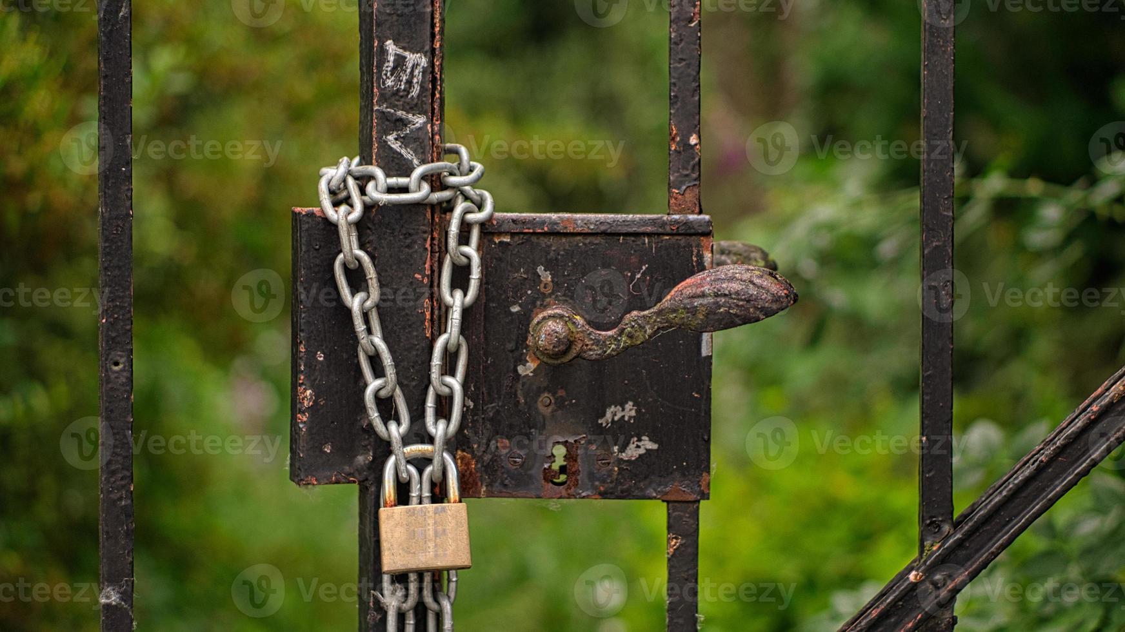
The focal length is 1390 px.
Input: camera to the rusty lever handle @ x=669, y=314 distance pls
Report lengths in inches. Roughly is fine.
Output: 24 inches
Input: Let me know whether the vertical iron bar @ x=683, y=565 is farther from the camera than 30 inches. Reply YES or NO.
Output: NO
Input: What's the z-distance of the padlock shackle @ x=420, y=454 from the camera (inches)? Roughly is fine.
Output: 25 inches
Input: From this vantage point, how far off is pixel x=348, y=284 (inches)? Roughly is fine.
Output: 25 inches
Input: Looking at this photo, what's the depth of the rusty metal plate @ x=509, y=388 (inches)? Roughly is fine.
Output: 26 inches
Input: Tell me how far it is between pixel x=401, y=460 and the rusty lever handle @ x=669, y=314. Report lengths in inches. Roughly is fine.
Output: 5 inches
